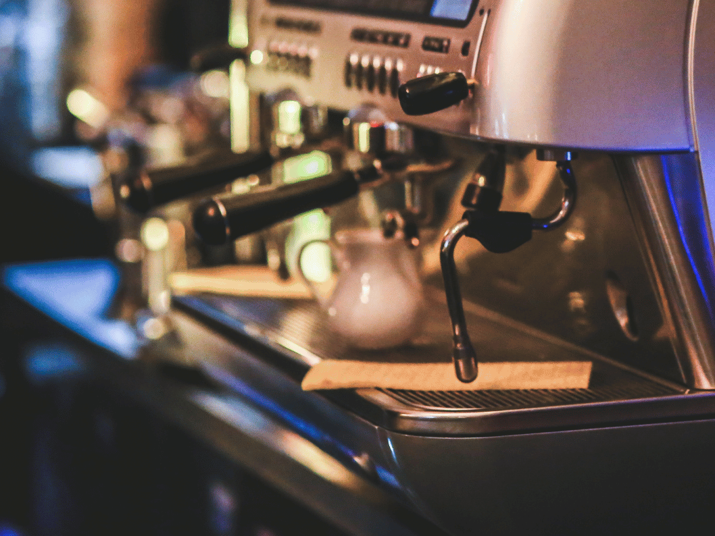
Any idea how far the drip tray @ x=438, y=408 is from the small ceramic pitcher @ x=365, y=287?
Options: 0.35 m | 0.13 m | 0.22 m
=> 0.22 m
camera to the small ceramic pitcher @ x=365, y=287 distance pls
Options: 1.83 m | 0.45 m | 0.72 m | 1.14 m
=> 1.83 m
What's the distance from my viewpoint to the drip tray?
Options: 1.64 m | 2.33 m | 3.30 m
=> 1.64 m
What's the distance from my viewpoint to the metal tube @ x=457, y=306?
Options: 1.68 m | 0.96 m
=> 1.68 m
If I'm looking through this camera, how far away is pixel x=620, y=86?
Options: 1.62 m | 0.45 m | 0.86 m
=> 1.62 m
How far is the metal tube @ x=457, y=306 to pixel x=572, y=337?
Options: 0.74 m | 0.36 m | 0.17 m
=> 0.17 m
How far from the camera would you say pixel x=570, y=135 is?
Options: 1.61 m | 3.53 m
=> 1.61 m
